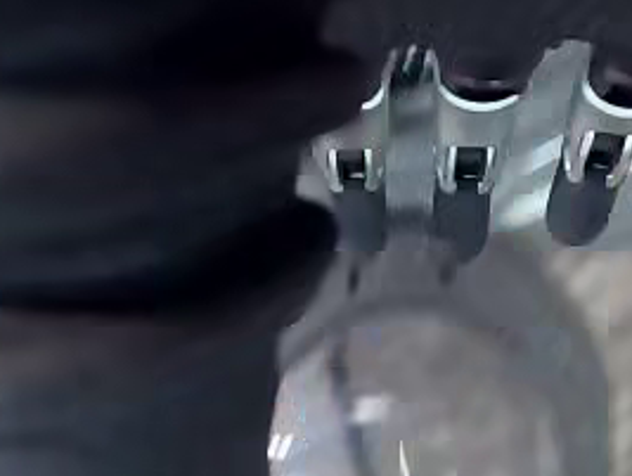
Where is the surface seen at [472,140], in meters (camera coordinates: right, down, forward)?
(0.035, -0.021, 0.157)

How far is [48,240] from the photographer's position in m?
0.07

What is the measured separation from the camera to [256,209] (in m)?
0.07

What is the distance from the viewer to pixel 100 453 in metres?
0.09

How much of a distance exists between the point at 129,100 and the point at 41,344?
29mm

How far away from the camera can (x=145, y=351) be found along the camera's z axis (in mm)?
79

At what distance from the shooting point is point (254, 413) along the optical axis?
9.8 centimetres

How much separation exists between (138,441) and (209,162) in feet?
0.13

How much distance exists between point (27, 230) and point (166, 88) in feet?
0.06

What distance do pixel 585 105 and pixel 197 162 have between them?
102 mm

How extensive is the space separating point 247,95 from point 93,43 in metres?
0.01

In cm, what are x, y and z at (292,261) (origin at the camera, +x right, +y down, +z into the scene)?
(-0.2, 0.3, 8.3)

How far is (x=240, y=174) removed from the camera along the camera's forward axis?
0.223ft

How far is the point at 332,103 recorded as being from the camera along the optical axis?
6.9 cm

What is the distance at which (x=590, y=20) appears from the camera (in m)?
0.07

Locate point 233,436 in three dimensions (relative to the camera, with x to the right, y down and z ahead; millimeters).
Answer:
(-11, 27, 96)

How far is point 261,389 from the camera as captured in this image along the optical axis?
3.81 inches
